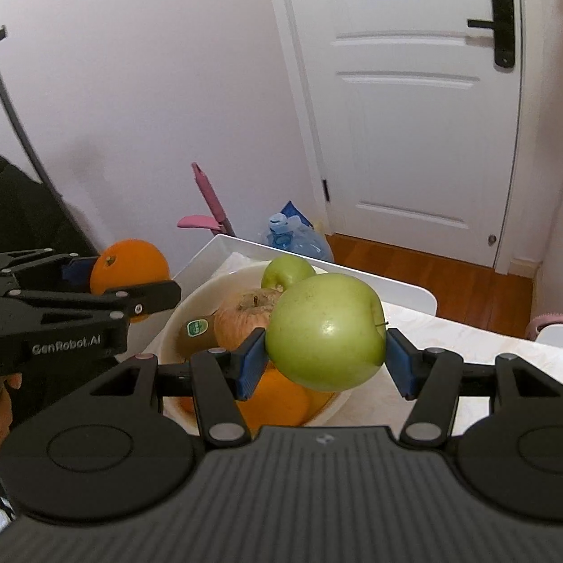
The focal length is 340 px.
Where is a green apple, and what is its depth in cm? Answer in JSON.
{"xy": [325, 340], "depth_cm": 11.3}
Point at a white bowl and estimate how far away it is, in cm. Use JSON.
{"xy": [203, 302], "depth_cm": 34.3}
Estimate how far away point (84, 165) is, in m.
0.594
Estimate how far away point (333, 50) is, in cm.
100.4
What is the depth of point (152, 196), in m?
0.790
